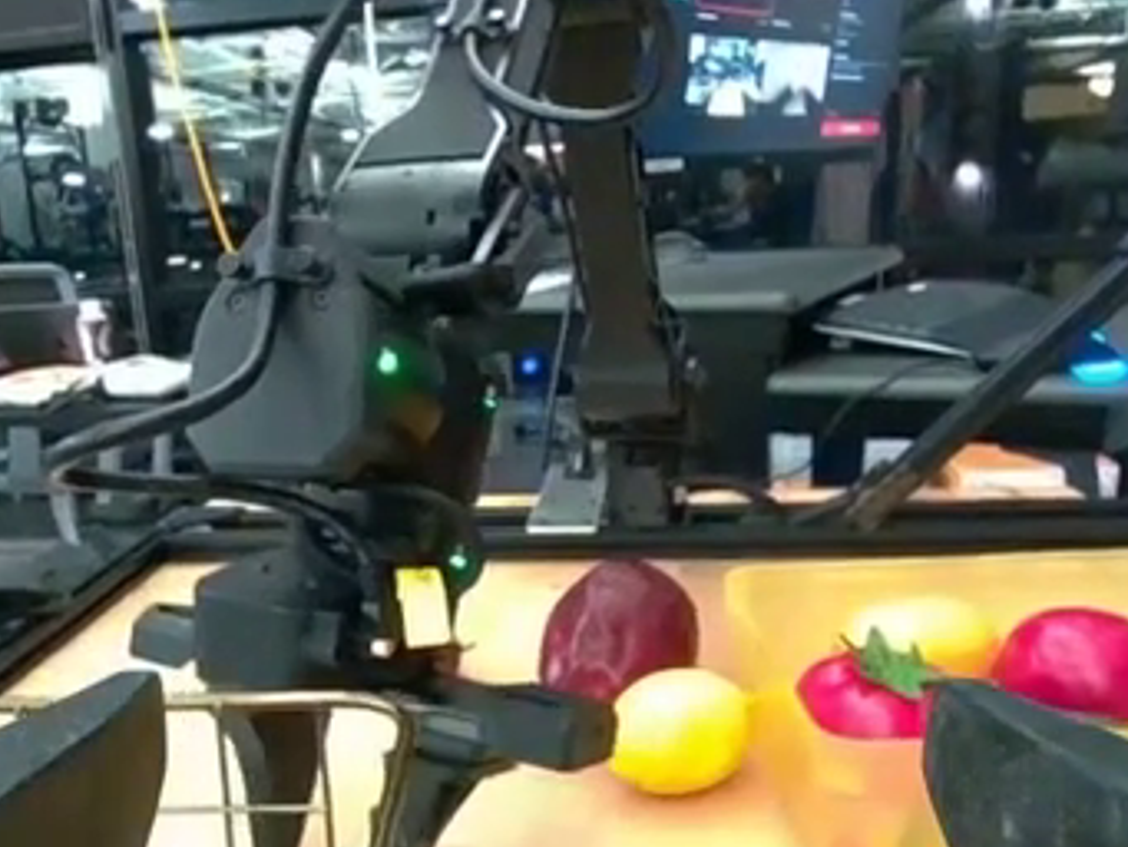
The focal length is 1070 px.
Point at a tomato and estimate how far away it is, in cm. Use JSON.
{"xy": [1086, 663], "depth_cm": 41.4}
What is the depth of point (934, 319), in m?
1.175
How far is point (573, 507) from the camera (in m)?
0.803
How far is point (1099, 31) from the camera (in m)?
2.864
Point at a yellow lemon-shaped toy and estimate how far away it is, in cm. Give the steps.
Pixel: (683, 706)
Edges: (674, 796), (688, 668)
Span in pixels = sqrt((688 - 674)^2 + (796 - 668)^2) = 129 px
Physical span ≈ 5.4 cm
Distance from the camera = focal length * physical span / span in pixels = 1070 * 5.4 / 129 = 44.8 cm
